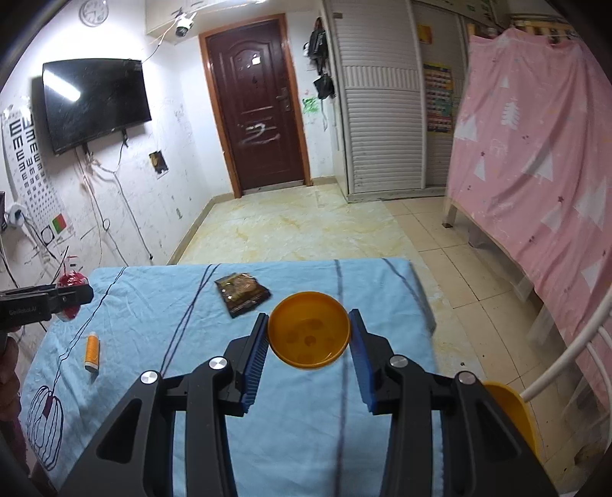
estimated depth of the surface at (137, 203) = 49 inches
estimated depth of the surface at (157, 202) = 59 inches
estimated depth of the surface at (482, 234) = 52 inches
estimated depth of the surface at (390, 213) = 73 inches
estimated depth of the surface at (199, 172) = 89 inches
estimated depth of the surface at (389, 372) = 3 inches
